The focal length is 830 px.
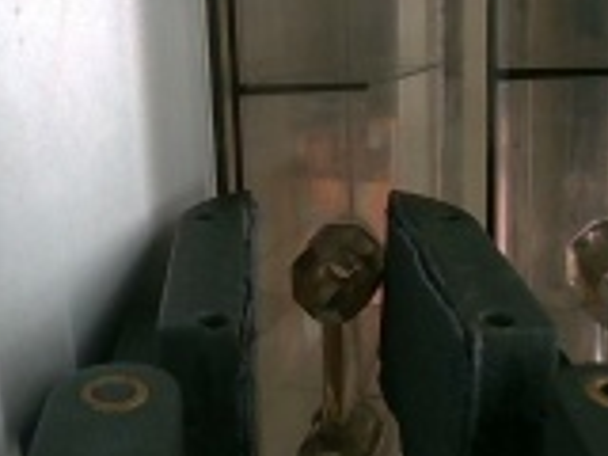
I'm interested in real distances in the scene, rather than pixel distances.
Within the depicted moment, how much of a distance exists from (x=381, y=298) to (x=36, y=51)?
0.153ft

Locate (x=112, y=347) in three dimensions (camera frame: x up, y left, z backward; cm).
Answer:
(-1.2, 1.9, -8.0)

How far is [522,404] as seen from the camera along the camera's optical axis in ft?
0.235

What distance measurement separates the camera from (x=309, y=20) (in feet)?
0.351

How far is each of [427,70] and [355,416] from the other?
43mm

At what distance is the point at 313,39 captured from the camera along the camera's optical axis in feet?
0.352

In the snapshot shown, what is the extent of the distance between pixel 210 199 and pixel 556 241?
0.141 feet

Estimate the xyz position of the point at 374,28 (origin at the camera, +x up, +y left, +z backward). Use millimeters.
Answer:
(25, -9, -105)

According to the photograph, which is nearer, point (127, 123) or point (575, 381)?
point (575, 381)

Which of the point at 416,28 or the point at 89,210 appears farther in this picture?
the point at 416,28

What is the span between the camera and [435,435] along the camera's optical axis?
0.254ft

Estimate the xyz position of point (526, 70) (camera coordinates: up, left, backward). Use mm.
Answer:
(19, -27, -102)

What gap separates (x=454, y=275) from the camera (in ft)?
0.260

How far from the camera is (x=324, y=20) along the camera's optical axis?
0.349 feet

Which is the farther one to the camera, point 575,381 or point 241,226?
point 241,226

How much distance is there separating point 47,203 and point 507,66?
0.058 m

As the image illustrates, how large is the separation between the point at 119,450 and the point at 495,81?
0.068 meters

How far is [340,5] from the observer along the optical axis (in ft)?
0.346

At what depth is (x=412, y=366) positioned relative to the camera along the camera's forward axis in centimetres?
8.3

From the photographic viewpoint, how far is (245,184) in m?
0.111
